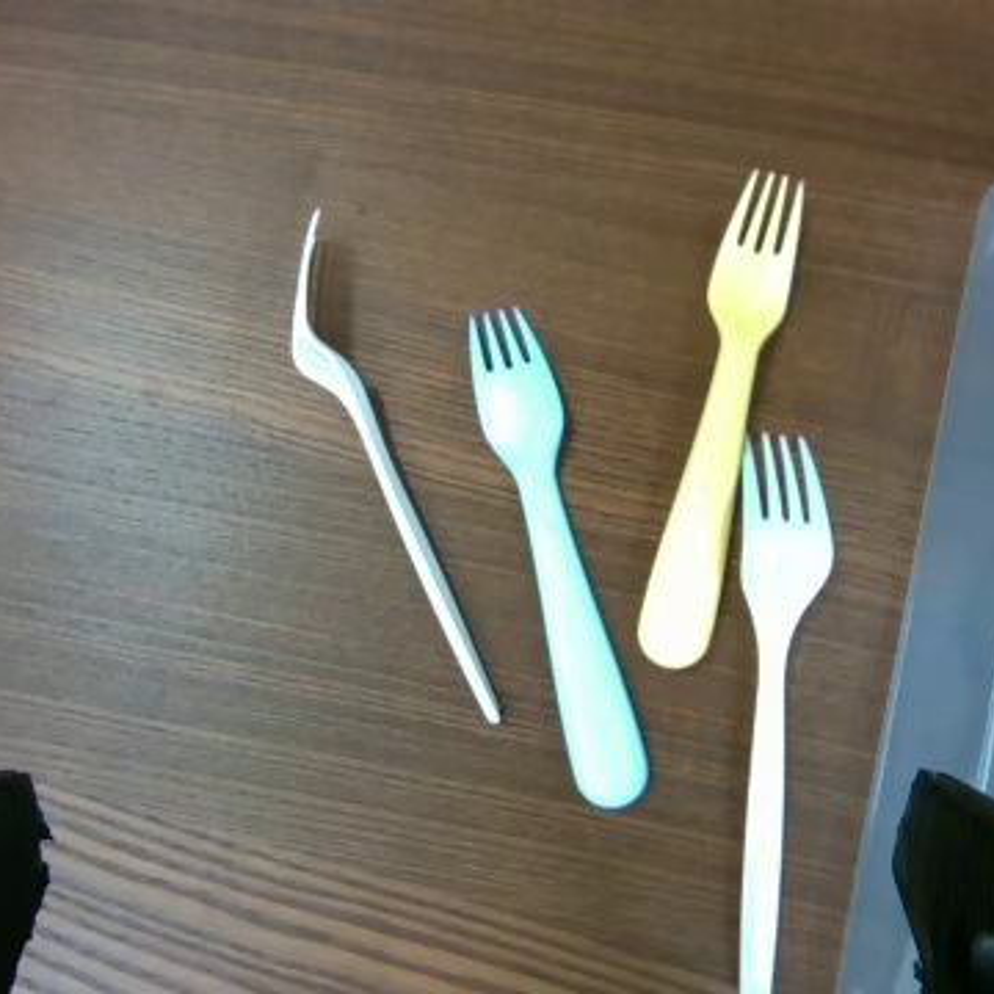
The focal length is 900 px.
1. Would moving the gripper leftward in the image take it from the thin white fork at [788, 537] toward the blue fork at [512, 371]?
yes
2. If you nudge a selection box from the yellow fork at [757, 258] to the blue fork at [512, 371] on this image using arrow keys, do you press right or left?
left
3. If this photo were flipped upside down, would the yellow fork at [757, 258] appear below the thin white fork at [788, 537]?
yes
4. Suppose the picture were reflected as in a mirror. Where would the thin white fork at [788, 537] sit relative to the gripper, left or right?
left
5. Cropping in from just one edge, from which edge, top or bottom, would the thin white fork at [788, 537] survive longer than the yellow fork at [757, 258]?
top
